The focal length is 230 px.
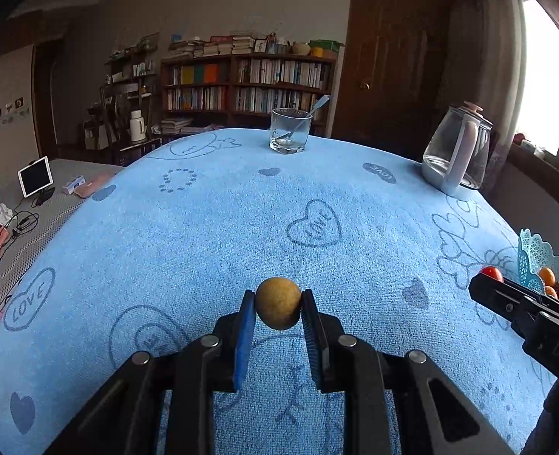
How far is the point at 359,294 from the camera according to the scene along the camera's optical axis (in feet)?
0.592

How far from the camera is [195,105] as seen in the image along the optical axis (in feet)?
6.332

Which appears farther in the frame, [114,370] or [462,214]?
[462,214]

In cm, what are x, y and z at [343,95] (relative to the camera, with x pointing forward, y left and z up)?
(168.1, -54.0, 111.1)

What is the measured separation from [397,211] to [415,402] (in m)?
0.286

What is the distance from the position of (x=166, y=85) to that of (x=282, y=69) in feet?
3.981

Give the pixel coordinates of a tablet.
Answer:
(34, 174)

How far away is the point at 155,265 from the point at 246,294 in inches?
4.26

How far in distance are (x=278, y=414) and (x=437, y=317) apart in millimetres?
159

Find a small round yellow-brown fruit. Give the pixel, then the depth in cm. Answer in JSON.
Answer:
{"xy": [278, 302], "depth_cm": 10.8}

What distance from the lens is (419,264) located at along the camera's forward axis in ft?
0.710

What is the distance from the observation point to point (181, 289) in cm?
16.4

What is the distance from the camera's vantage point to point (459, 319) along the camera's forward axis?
6.26 inches

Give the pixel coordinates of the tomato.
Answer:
(492, 274)

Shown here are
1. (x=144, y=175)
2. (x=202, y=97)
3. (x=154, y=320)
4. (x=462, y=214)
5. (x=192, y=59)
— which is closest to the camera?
(x=154, y=320)

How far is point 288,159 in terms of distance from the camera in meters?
0.389

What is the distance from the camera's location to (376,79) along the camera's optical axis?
1.515 m

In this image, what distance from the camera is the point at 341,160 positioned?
0.422 meters

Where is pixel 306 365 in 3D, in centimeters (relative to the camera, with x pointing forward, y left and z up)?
(13.0, -1.8, -8.8)

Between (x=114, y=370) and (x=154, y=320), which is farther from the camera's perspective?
(x=154, y=320)
